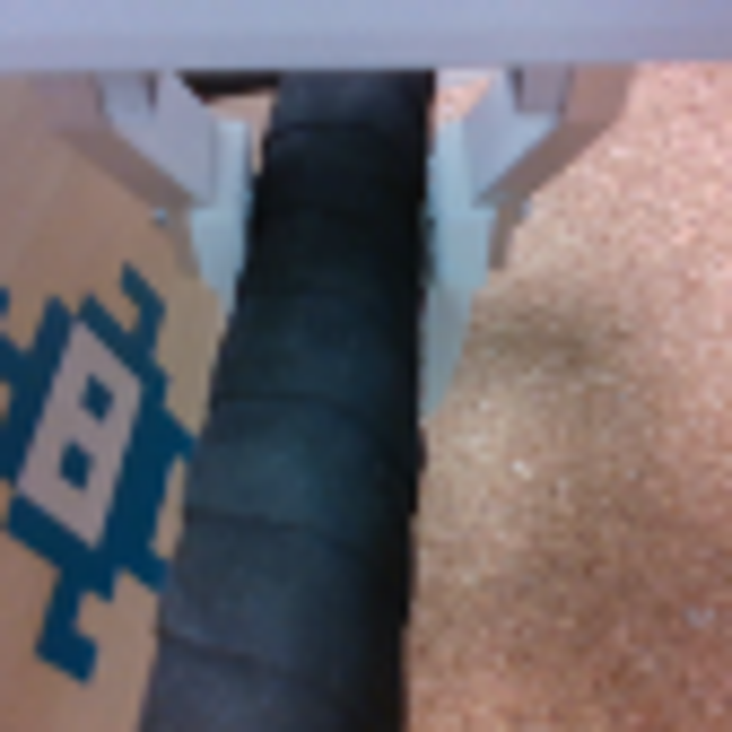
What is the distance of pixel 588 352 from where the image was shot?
0.294 metres

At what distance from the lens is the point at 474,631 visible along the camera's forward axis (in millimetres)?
255

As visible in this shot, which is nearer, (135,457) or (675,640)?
(135,457)

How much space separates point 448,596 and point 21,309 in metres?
0.148

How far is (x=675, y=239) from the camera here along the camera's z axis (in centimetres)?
30.9

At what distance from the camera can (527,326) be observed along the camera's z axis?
307 mm

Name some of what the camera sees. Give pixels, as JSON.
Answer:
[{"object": "dark drawer handle", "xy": [318, 413]}]

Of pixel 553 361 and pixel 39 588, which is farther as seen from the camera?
pixel 553 361

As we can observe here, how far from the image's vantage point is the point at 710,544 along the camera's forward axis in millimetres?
247

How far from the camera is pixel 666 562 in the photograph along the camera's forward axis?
0.248 m

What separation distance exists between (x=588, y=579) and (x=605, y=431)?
0.155 ft

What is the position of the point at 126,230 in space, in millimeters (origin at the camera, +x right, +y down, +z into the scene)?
(-54, -30, 199)

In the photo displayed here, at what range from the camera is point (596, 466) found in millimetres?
271

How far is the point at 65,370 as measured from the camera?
0.173m

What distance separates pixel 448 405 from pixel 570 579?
0.072 m

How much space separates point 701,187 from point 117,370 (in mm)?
222

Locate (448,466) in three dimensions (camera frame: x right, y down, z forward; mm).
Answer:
(23, 31, 287)

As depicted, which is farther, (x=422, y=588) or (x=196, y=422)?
(x=422, y=588)
